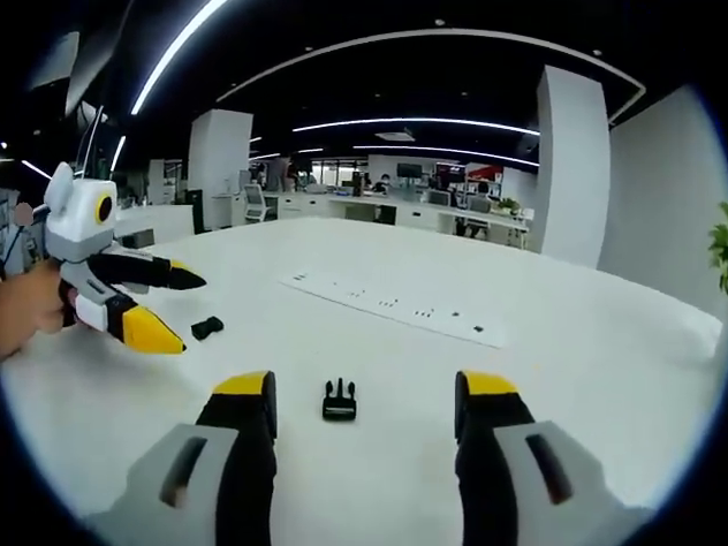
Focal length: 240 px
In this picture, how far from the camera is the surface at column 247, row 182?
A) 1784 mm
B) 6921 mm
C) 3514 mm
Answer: C
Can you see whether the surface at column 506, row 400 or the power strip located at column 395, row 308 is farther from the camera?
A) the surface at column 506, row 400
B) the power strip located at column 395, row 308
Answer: B
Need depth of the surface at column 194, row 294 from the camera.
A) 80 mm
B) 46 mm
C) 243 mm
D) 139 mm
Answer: C
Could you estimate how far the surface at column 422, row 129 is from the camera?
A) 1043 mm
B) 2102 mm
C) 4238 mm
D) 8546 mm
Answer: C
